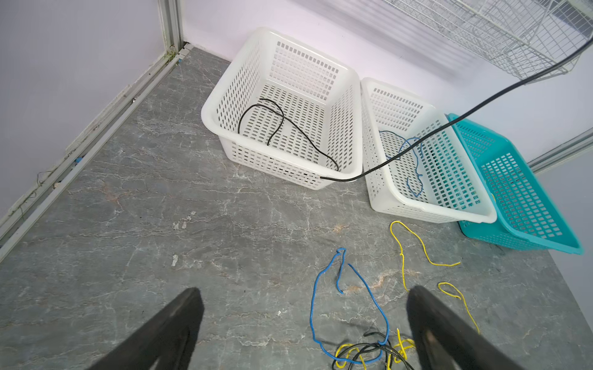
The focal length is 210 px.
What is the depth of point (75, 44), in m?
0.32
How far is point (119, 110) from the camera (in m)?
0.42
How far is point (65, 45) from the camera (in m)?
0.30
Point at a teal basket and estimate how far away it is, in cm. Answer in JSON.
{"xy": [530, 225], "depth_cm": 55.2}
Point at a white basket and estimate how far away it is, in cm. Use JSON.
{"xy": [276, 70], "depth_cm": 54.0}
